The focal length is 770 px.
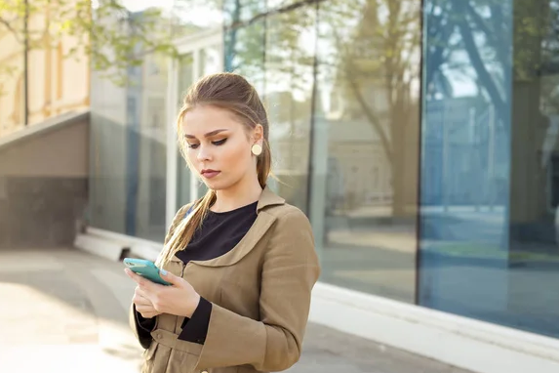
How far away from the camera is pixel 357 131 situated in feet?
26.1

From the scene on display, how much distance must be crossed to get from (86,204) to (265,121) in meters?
15.9

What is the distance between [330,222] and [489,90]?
2.64 metres

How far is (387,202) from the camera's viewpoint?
24.9 feet

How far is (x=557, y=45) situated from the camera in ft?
18.8

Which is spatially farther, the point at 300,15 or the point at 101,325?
the point at 300,15

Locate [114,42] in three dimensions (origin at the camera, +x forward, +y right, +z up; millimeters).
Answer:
(13965, -2993, 2612)

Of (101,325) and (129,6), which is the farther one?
(129,6)

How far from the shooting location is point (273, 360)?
1.71 meters

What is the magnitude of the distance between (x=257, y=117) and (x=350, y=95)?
20.3ft

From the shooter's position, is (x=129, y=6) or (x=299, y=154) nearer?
(x=299, y=154)

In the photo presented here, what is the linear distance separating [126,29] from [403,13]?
779 cm

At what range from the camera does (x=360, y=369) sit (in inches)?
231

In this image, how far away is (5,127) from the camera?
17579mm

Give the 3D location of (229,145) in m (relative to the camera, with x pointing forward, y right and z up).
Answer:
(1.83, -0.12, 0.10)

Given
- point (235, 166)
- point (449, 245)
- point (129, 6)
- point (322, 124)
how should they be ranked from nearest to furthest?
point (235, 166) → point (449, 245) → point (322, 124) → point (129, 6)

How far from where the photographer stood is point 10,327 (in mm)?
7312

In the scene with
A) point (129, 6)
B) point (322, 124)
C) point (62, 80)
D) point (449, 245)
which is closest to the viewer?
point (449, 245)

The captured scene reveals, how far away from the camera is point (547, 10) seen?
229 inches

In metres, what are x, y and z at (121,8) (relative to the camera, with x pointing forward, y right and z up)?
(13.39, -2.75, 3.10)

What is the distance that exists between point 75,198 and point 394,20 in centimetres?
1153

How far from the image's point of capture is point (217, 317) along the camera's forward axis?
66.1 inches

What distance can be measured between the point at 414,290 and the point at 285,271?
5.59 metres
